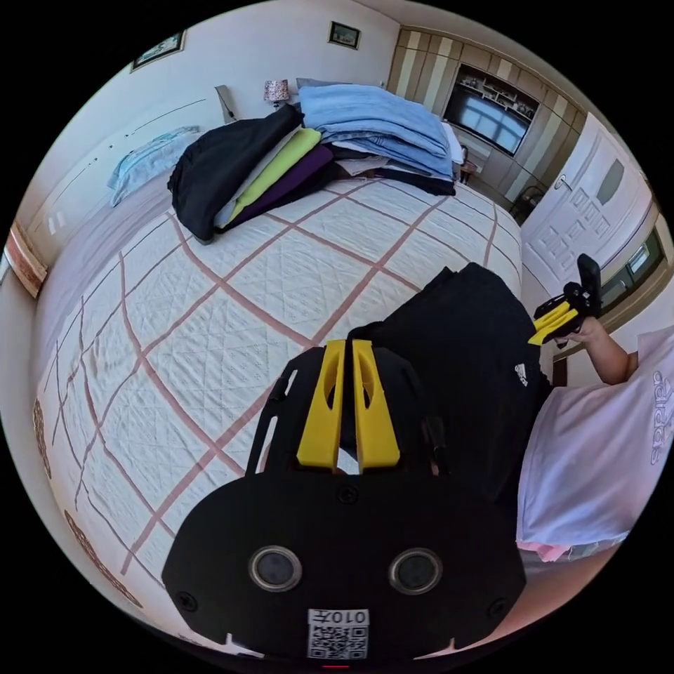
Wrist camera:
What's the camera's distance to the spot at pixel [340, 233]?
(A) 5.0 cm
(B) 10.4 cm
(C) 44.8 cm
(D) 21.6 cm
(C)
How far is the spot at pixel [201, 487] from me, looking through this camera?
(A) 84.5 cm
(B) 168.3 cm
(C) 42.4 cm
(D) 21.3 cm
(D)
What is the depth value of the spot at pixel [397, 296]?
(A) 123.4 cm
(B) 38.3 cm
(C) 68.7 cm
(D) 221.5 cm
(B)
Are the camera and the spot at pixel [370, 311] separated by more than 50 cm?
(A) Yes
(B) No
(B)
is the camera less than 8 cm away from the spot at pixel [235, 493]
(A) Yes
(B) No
(A)
